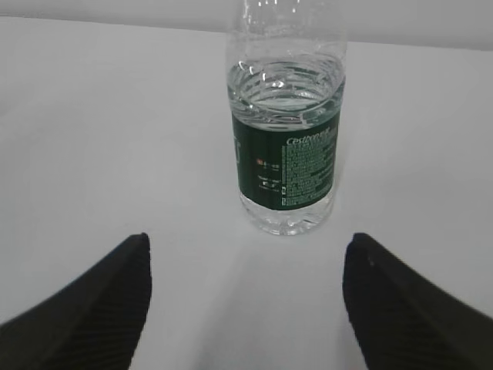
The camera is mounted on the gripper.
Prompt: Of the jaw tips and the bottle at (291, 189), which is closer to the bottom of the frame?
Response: the jaw tips

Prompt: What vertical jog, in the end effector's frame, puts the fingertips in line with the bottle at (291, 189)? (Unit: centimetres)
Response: 2.3 cm down

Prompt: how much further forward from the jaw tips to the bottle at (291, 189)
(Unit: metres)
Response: 0.088 m

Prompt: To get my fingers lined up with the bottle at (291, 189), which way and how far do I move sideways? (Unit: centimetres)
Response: 2.8 cm to the right

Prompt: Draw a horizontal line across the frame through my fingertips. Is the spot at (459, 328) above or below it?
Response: below

